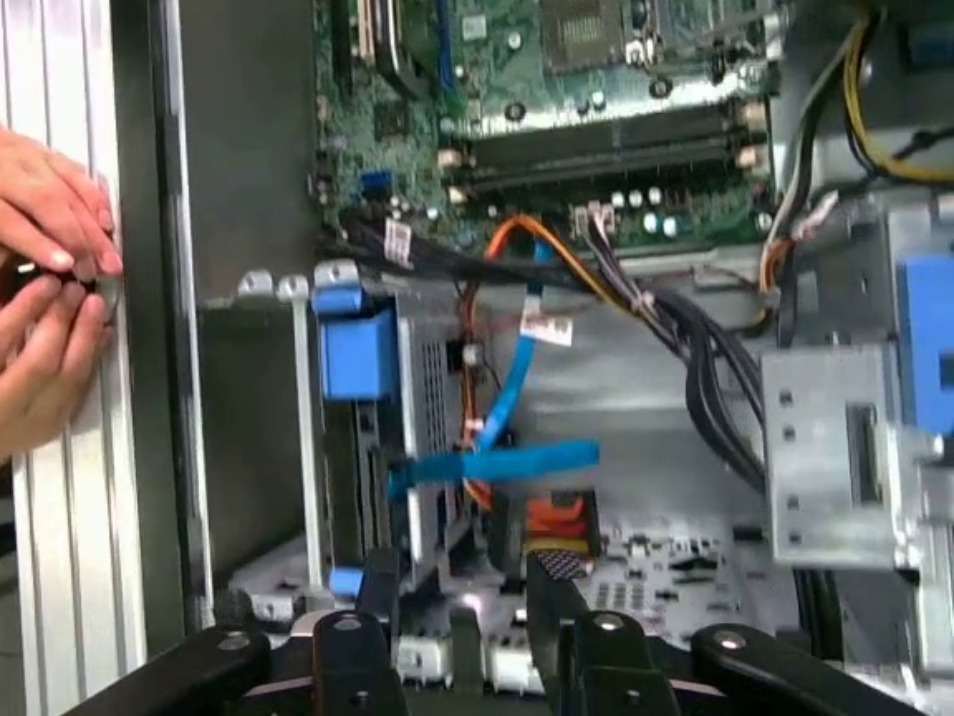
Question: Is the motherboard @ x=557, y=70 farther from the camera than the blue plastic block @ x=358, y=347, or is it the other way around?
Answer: The motherboard

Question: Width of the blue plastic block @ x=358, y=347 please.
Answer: Approximately 0.028 m

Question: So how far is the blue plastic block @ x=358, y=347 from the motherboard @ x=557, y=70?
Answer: Approximately 0.206 m

